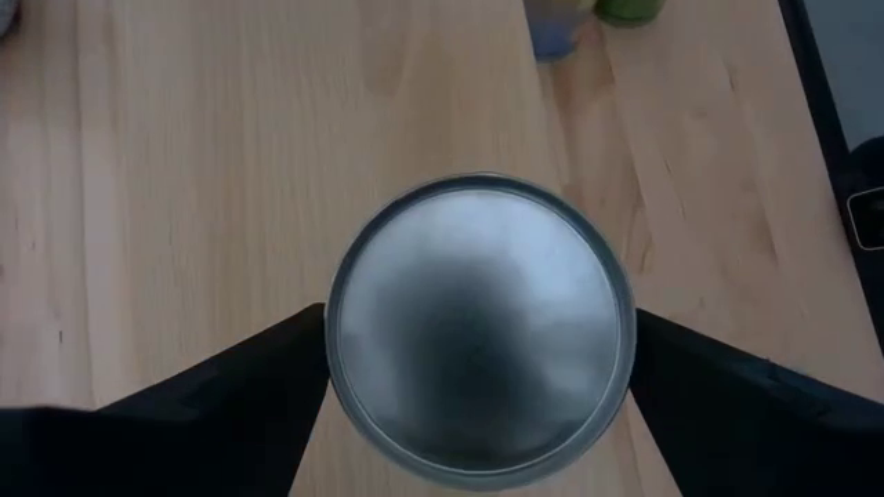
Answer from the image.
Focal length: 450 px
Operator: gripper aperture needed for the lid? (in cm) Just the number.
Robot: 6.6
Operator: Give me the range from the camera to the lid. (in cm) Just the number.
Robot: 9.8
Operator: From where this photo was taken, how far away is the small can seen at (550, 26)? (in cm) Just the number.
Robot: 32.6
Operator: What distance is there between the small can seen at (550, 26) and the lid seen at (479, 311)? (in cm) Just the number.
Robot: 29.8
